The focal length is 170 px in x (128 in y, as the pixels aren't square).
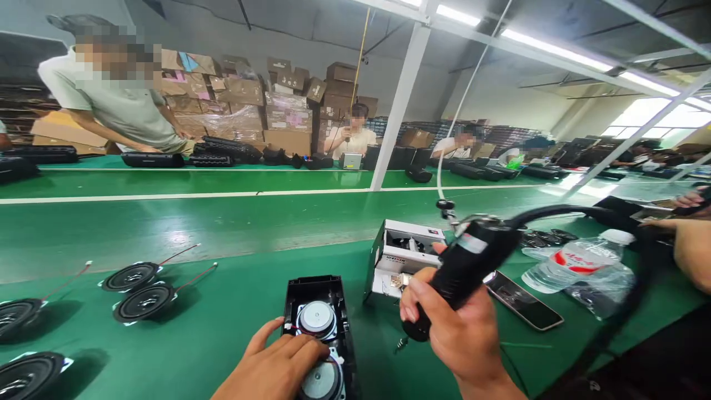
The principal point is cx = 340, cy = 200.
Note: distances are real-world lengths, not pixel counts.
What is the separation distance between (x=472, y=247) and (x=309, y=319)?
0.273 meters

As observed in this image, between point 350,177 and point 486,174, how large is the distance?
1045 mm

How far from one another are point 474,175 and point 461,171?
4.31 inches

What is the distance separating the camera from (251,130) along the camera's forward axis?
9.302 feet

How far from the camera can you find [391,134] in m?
0.717

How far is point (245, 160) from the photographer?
1190 millimetres

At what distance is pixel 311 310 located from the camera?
27.8cm

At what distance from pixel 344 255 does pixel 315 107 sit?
3.687 meters

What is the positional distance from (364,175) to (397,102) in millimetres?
719

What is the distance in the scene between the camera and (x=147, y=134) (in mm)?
1106

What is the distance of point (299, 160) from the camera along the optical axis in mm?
1232

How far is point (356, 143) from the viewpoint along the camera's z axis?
153.6 cm

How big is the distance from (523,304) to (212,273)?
78.8 centimetres

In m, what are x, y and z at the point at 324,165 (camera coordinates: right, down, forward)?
(-0.115, -0.326, 1.222)

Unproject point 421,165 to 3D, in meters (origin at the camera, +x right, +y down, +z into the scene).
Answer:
(0.622, -0.361, 1.340)

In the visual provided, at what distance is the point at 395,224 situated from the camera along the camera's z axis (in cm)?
38.5

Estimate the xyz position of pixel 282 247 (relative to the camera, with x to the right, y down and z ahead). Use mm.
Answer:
(-152, 165, 458)

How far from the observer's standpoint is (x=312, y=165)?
1221 mm
